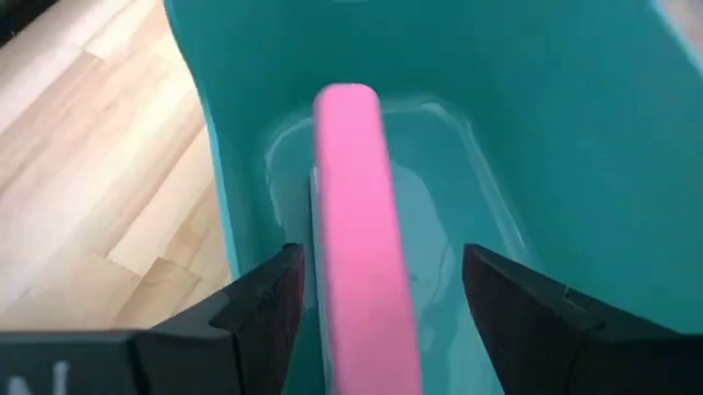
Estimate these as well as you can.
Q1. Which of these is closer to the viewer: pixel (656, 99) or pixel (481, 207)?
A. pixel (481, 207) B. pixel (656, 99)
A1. B.

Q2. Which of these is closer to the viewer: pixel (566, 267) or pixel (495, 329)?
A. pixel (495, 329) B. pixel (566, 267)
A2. A.

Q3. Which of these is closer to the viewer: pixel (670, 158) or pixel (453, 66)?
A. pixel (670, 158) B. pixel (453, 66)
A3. A.

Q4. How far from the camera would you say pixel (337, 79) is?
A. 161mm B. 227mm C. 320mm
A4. B.

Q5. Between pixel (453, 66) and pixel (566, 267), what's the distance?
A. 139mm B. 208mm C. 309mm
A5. A.

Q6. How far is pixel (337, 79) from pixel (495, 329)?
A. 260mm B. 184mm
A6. B.

